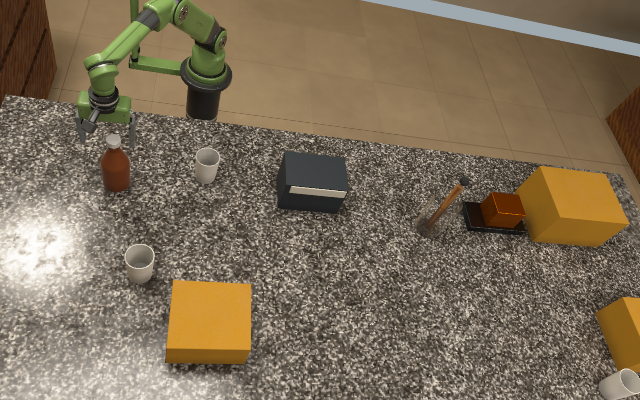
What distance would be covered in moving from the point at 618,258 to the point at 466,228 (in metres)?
0.563

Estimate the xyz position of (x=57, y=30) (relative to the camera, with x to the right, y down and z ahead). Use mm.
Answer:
(-1484, -958, 2923)

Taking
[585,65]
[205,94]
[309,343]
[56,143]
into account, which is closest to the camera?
[309,343]

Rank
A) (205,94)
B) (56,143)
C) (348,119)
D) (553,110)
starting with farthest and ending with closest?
(553,110)
(348,119)
(205,94)
(56,143)

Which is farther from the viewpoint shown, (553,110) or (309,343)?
(553,110)

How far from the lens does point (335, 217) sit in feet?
5.023

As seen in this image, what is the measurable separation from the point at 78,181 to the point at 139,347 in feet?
1.612

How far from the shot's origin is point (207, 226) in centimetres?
140.0

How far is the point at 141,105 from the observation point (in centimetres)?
277.3

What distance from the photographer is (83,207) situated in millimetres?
1336

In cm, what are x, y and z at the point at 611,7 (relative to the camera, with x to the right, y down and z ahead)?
(246.7, -162.9, 437.5)

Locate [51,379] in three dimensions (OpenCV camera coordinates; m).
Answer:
(-0.567, 0.379, 1.092)

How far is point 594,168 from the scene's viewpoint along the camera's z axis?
3.498m

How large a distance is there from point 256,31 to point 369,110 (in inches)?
36.13

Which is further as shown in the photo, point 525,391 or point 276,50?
point 276,50

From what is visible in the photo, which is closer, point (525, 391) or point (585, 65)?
point (525, 391)

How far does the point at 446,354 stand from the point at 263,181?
70.5cm

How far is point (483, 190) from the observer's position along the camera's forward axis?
69.35 inches

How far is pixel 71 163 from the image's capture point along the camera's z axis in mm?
1400

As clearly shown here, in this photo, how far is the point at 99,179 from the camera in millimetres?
1395

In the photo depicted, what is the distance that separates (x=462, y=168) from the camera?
5.894 feet

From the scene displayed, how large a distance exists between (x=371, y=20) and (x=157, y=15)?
286.6 cm

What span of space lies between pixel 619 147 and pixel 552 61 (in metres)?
0.899
